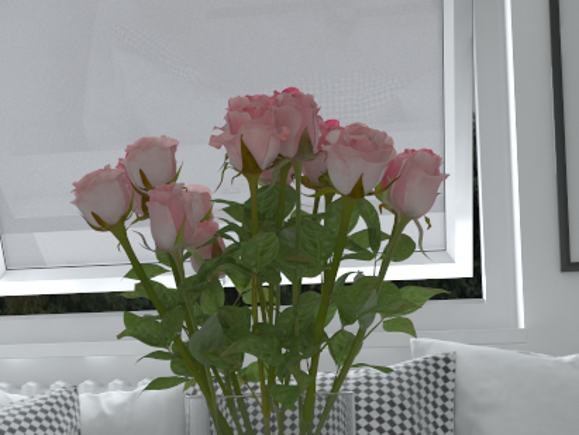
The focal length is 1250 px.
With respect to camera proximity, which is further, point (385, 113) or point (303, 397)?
point (385, 113)

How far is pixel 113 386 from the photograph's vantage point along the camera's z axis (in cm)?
260

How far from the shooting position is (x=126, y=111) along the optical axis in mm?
3146

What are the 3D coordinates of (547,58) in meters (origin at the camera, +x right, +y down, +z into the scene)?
(0.54, -0.33, 2.77)

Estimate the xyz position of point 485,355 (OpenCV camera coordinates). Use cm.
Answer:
(36, 26, 235)

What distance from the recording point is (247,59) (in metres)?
3.08

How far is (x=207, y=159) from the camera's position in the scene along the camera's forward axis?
10.5 ft

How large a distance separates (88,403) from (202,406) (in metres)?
1.25

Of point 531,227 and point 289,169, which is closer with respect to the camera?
point 289,169

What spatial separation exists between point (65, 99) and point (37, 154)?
0.17 metres

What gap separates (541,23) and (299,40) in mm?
582

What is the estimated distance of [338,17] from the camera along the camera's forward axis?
3032mm

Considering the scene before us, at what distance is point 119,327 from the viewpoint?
2.90 metres

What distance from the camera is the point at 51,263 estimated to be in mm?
3324

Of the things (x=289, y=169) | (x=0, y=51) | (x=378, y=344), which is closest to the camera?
(x=289, y=169)

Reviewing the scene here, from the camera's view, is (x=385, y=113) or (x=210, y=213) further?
(x=385, y=113)

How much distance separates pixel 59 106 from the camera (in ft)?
10.3

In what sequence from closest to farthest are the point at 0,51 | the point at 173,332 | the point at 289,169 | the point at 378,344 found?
the point at 173,332
the point at 289,169
the point at 378,344
the point at 0,51

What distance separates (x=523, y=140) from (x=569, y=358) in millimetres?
577

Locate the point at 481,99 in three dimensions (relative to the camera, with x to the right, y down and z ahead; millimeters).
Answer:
(425, -262, 2904)

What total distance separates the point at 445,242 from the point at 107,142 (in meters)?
0.90

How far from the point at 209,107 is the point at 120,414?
1037mm

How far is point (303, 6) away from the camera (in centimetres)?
303
